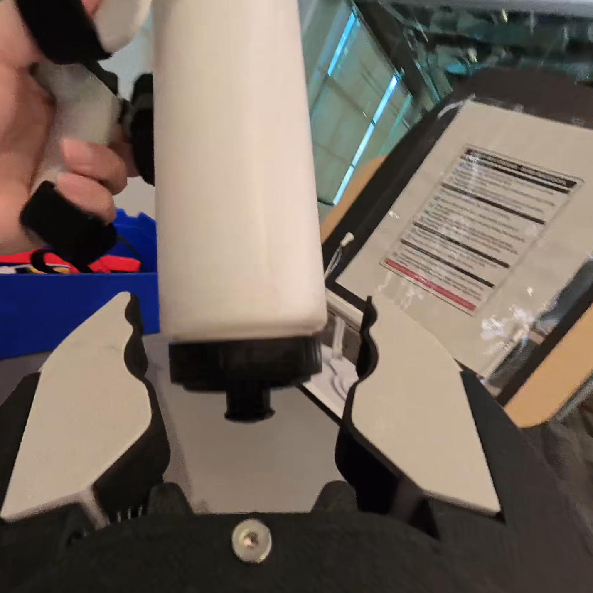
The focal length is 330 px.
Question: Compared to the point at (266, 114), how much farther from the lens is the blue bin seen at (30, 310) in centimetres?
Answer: roughly 15.1 centimeters

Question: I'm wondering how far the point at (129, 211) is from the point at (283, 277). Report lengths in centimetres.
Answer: roughly 333.0 centimeters

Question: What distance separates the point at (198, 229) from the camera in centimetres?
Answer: roughly 11.7 centimeters

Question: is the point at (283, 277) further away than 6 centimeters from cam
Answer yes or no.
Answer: yes

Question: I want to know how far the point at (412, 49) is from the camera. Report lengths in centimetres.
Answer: roughly 405.0 centimeters

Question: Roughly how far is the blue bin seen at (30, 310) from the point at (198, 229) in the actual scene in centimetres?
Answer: roughly 26.7 centimeters

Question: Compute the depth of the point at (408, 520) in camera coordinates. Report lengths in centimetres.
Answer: roughly 6.5 centimeters

